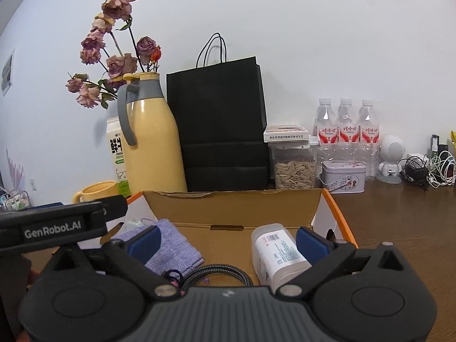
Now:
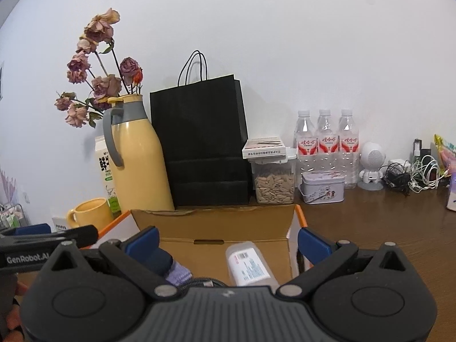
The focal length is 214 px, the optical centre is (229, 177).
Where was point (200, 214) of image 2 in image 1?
[219, 196]
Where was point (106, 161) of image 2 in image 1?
[117, 144]
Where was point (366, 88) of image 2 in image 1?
[385, 80]
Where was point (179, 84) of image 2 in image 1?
[197, 66]
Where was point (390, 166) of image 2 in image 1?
[409, 159]
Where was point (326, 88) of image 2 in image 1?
[347, 78]
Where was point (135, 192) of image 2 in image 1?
[147, 174]
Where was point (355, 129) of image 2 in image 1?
[376, 120]
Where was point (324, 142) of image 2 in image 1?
[345, 131]
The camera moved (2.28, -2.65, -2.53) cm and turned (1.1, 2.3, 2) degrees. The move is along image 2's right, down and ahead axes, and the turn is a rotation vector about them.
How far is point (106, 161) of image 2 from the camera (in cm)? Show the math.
In image 1: (117, 144)
Lens distortion: too large to triangulate
Depth ≈ 54.5 cm
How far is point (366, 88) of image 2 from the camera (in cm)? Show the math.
In image 1: (385, 80)
Lens distortion: too large to triangulate
Depth ≈ 49.8 cm
